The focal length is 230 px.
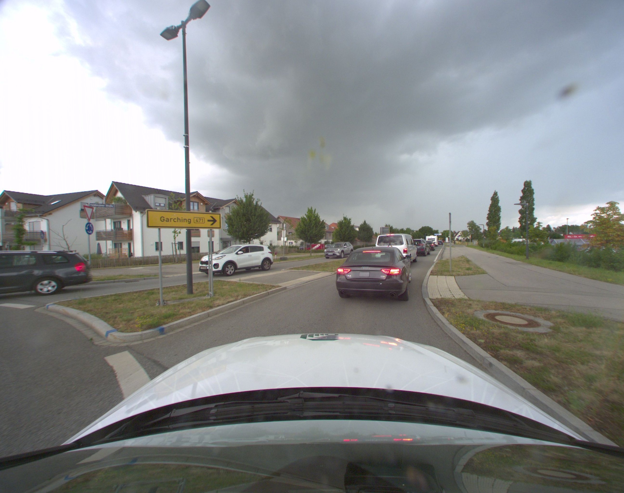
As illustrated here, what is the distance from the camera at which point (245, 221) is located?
22.7 meters

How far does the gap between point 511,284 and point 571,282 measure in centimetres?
232

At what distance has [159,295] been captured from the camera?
23.2ft

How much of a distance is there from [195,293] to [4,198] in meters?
45.1

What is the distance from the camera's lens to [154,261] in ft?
83.6

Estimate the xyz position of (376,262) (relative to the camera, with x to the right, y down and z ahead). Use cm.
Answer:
(142, 41, 549)

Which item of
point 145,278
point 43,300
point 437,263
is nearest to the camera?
point 43,300

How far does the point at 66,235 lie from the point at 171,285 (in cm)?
3483

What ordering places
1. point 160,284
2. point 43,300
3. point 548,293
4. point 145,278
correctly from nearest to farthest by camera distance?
point 548,293
point 43,300
point 160,284
point 145,278

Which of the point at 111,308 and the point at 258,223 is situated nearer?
the point at 111,308

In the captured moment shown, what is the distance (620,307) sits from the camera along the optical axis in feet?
15.4

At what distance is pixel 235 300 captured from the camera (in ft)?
20.5

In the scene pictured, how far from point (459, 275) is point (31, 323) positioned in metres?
12.8

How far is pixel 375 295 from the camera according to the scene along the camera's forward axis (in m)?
5.42

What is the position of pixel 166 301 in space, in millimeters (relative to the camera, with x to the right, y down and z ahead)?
(-3902, 1455, 6079)

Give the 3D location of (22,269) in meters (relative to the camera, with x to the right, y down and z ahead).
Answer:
(-9.60, 0.79, 7.63)

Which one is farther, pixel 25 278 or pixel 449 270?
pixel 449 270

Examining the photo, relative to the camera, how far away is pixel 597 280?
26.5 feet

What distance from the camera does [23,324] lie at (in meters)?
4.86

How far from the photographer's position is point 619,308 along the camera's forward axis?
4599 millimetres

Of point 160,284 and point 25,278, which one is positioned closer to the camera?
point 25,278

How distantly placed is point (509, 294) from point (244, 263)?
1134 centimetres

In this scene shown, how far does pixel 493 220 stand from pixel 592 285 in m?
73.0
